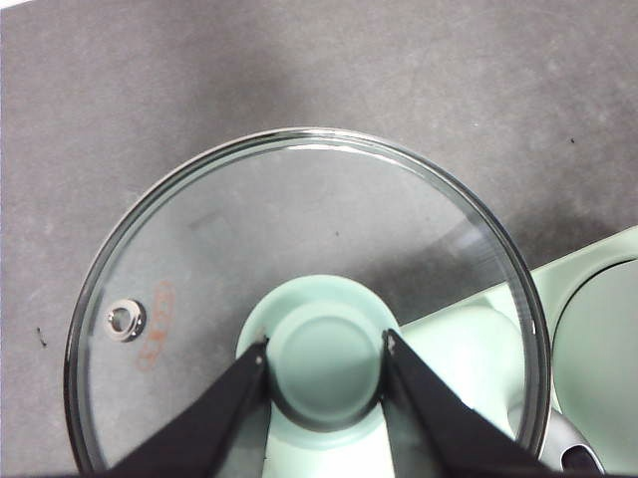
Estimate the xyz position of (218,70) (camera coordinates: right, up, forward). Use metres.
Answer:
(-0.092, 0.145, 0.389)

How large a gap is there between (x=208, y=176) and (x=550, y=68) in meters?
0.373

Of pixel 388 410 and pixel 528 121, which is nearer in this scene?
pixel 388 410

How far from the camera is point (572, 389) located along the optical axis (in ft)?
0.913

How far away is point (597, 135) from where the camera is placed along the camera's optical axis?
39.8 cm

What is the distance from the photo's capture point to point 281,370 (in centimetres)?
10.5

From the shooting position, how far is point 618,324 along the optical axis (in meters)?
0.261

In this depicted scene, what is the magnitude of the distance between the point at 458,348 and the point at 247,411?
0.195 metres

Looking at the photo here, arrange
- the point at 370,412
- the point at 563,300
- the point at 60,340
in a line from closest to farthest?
the point at 370,412, the point at 563,300, the point at 60,340

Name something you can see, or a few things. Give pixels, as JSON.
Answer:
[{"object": "glass lid", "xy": [300, 300]}]

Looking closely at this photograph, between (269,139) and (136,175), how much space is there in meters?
0.239

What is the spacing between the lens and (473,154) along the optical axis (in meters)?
0.387

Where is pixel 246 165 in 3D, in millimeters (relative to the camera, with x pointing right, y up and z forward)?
(-29, 27, 164)

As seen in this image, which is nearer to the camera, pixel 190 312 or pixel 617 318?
pixel 617 318

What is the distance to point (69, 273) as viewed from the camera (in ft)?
1.133

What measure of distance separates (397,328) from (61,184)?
1.097 ft

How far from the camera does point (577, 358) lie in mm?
273

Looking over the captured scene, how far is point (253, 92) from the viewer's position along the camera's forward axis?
0.387 m
